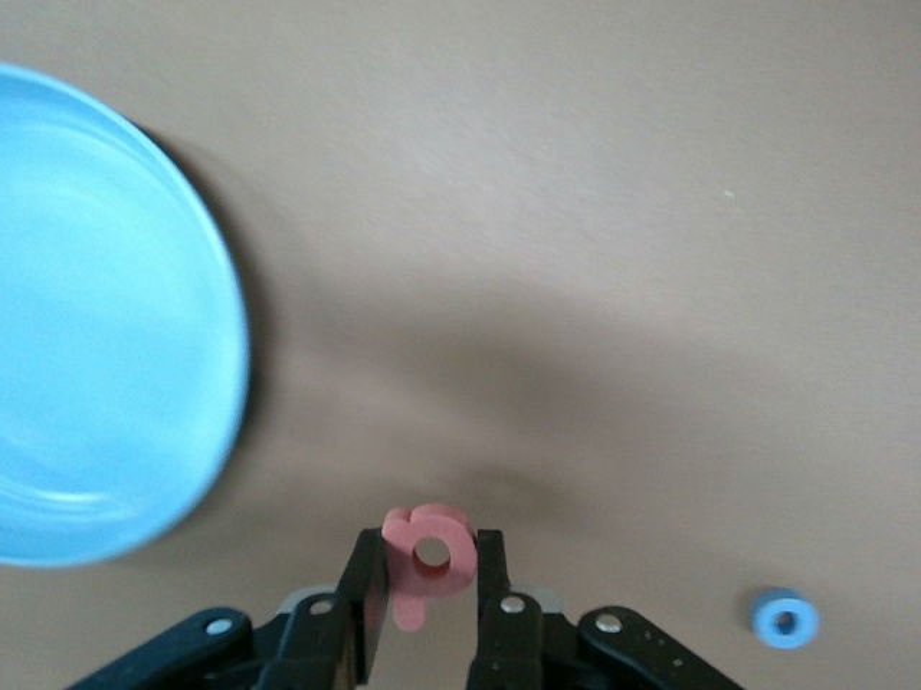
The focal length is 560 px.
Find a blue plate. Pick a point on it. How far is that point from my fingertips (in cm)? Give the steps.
Where the fingertips would meet: pixel (430, 561), depth ≈ 16.4 cm
Blue plate: pixel (125, 345), depth ≈ 23.4 cm
Forward = object depth − fingertip depth = 23.4 − 16.4 = 7.0 cm
Right of the fingertips ≈ -13.3 cm
Down from the fingertips ≈ -6.5 cm
Total distance = √(forward² + right² + down²) = √(7.0² + (-13.3)² + (-6.5)²) = 16.4 cm
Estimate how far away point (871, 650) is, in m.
0.245
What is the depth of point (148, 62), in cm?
22.0
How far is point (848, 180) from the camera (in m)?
0.211
